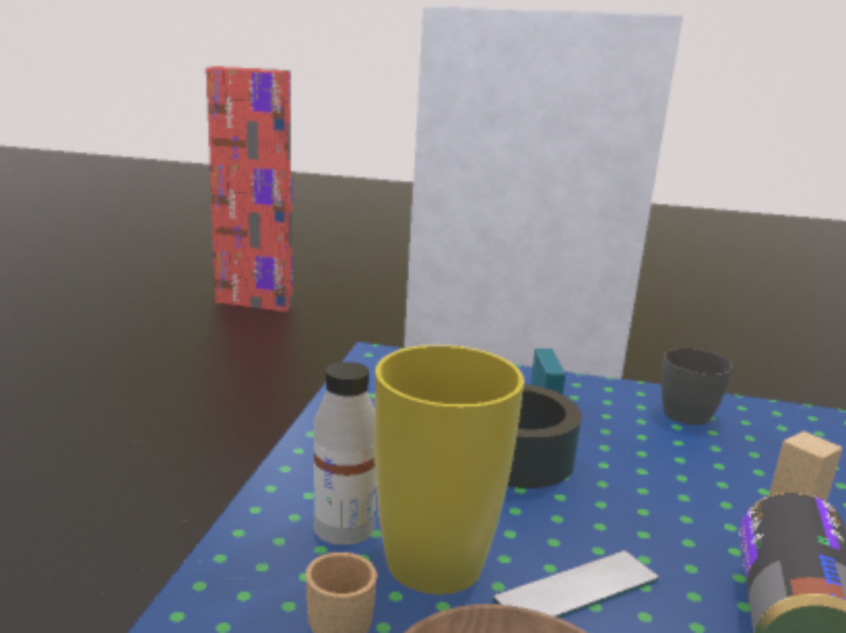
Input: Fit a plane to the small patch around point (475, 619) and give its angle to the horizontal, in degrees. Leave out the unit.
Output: 49
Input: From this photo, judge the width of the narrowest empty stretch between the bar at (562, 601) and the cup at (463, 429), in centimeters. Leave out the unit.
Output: 1.8
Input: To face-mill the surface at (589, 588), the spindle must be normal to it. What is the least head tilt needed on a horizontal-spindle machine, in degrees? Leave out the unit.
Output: 89
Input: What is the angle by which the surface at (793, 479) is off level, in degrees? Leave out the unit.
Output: 90
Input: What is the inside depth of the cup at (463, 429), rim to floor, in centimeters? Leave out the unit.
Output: 14.6
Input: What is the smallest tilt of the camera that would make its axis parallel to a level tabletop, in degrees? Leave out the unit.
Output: 21
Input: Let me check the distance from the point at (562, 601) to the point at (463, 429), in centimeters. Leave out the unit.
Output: 15.0
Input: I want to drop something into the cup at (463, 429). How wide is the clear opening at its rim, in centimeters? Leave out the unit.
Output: 8.8
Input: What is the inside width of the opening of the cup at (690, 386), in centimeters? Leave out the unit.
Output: 5.9
